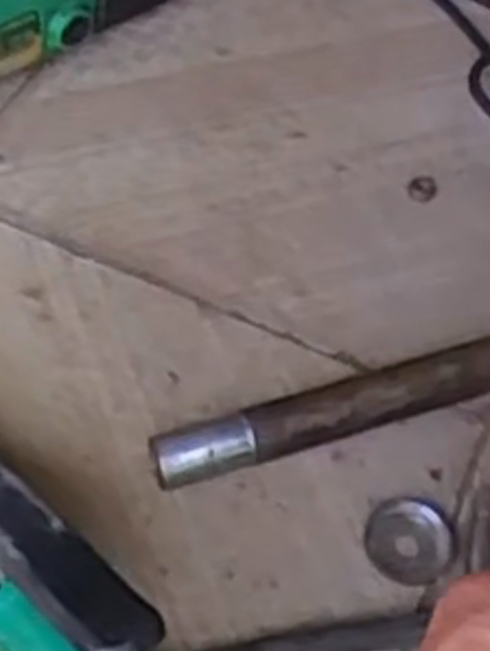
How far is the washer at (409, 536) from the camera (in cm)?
53.6
